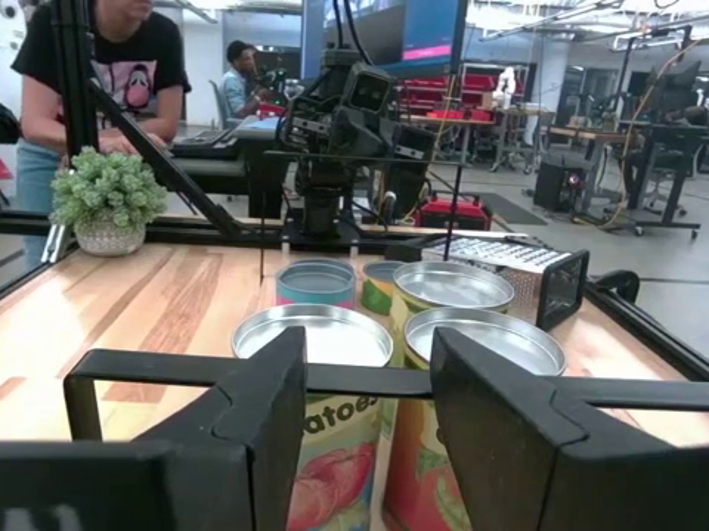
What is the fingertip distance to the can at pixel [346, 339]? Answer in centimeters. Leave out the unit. 9.5
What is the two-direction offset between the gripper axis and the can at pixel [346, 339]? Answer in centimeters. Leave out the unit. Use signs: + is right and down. [-0.2, 4.5]
